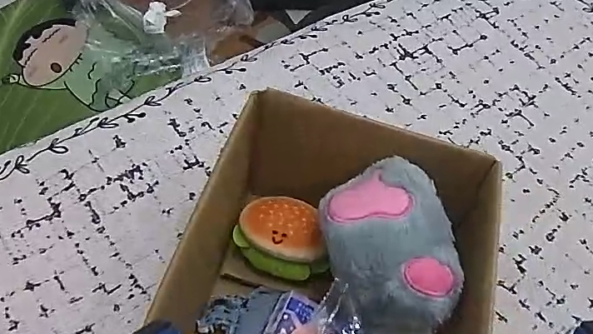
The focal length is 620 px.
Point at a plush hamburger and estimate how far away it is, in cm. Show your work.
Pixel: (280, 238)
Endpoints: (268, 196), (287, 279)
Size in pixels = √((287 - 268)² + (279 - 196)²) = 85 px
Real size ≈ 5.2 cm
Depth = focal length × real size / size in pixels = 620 × 5.2 / 85 = 37.9 cm
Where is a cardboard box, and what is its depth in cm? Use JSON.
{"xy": [289, 144], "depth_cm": 38.0}
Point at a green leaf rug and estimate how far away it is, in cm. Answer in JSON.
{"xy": [30, 72], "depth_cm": 98.8}
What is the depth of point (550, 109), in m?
0.539
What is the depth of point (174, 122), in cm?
42.8
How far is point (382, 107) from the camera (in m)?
0.486
